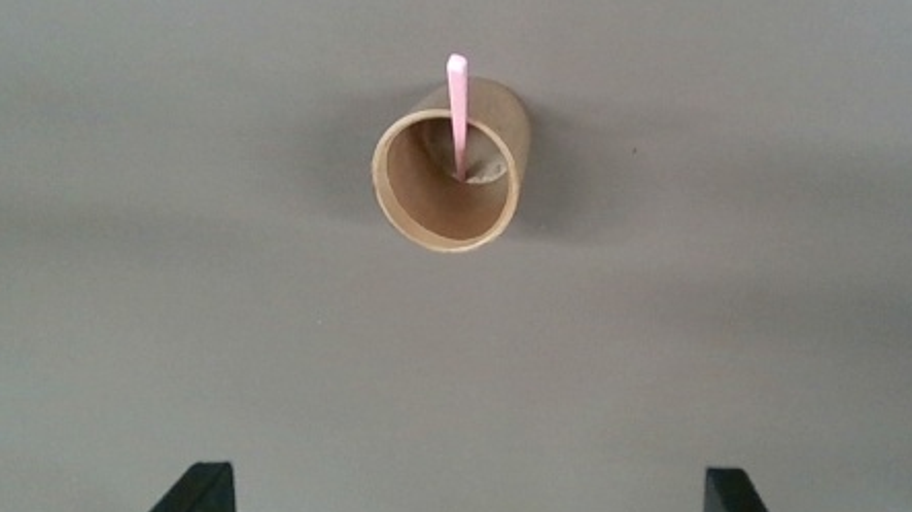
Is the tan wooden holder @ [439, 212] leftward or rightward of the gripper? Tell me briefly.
Left, no doubt.
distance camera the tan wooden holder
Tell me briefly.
Around 19 inches.
